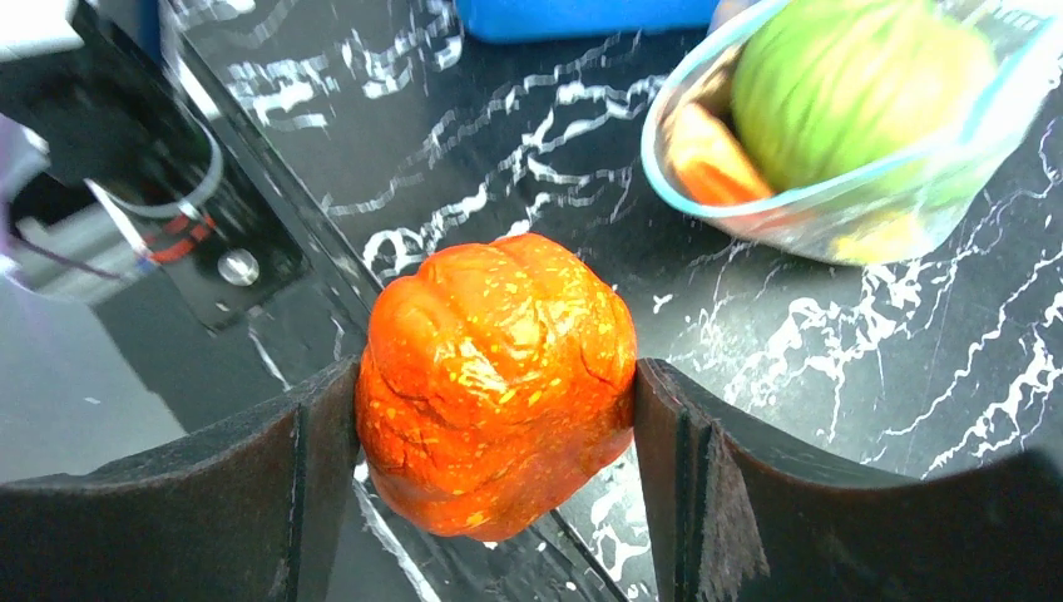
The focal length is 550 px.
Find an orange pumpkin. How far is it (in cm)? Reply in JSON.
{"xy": [493, 398], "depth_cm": 11.1}
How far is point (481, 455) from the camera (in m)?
0.117
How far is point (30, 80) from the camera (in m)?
0.200
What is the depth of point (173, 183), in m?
0.287
